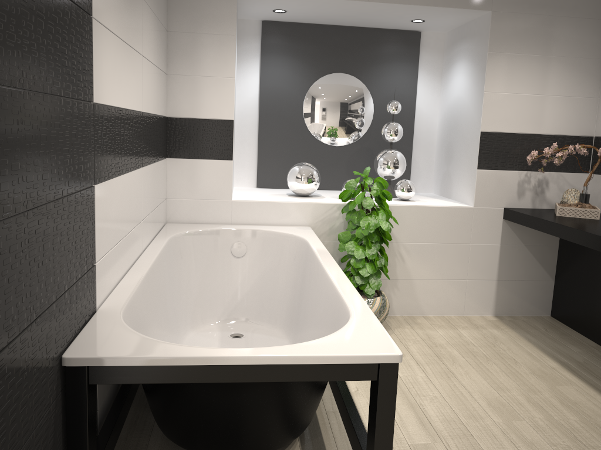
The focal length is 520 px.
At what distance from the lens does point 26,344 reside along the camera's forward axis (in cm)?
125

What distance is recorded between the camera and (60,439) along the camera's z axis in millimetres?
1512

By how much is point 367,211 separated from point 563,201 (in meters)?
1.42

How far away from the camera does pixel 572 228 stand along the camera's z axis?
3093mm

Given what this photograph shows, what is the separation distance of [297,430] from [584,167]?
307 centimetres

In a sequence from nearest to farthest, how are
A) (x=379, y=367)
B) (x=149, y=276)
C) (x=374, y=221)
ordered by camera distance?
(x=379, y=367)
(x=149, y=276)
(x=374, y=221)

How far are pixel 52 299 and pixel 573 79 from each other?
149 inches

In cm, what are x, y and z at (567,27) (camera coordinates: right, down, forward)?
(192, -130, 375)

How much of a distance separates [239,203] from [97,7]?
6.62 ft

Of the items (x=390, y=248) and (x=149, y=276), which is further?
(x=390, y=248)

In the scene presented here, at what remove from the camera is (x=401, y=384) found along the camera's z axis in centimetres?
284

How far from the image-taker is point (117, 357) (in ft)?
4.89

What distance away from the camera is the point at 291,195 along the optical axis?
159 inches

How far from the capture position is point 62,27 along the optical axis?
1.44 m

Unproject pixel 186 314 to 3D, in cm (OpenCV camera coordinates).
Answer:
(-72, 68, 332)

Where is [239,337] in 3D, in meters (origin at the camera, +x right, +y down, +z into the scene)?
(-0.40, 0.84, 3.39)

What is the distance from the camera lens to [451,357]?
3215 mm

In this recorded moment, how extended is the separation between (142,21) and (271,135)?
1.96 meters

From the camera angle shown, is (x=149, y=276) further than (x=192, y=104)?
No

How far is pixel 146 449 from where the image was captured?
217cm

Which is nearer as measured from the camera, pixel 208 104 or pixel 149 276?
pixel 149 276

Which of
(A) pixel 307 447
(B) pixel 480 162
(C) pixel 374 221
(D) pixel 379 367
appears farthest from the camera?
(B) pixel 480 162

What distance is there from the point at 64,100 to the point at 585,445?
8.32 feet
